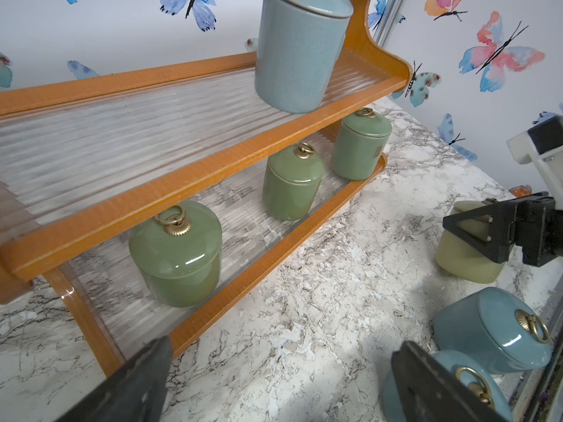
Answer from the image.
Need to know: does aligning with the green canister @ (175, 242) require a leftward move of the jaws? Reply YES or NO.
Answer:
YES
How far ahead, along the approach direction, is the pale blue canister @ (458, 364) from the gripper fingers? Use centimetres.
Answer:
6.2 centimetres
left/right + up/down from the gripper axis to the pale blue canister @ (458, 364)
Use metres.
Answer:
0.150 metres to the right / 0.107 metres down
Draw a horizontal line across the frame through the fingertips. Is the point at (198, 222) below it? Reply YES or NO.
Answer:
NO
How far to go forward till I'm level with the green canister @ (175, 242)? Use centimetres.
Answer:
9.6 centimetres
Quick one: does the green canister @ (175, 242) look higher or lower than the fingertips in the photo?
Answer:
higher
